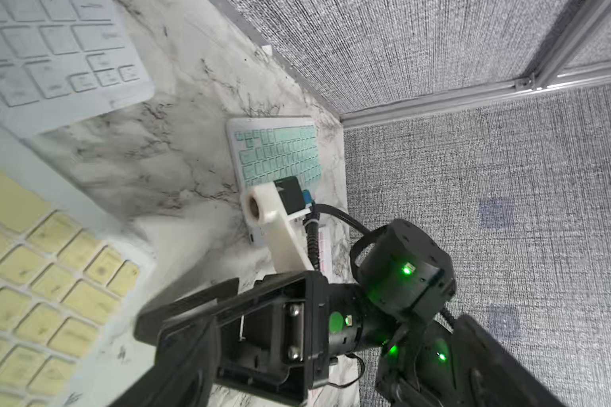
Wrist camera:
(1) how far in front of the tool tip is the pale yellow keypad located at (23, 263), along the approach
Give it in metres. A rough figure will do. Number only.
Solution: 0.04
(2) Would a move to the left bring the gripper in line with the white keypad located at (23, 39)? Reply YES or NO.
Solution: YES
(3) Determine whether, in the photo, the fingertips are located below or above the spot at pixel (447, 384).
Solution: above
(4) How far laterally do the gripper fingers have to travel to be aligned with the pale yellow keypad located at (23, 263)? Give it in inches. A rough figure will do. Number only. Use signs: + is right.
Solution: -6
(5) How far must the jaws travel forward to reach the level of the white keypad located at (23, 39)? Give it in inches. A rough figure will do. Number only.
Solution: 4
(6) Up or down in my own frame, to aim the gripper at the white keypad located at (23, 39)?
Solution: up
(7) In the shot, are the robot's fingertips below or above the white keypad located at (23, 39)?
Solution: below
